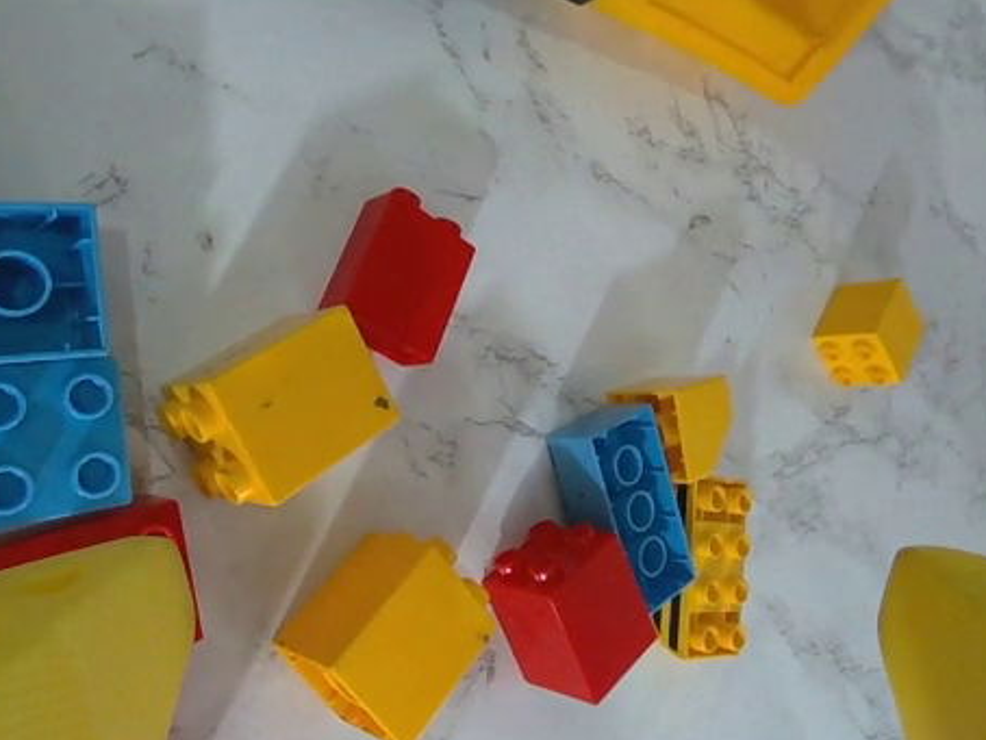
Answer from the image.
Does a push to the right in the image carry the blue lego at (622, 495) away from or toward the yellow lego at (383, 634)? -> away from
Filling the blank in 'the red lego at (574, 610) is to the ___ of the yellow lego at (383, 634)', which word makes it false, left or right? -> left
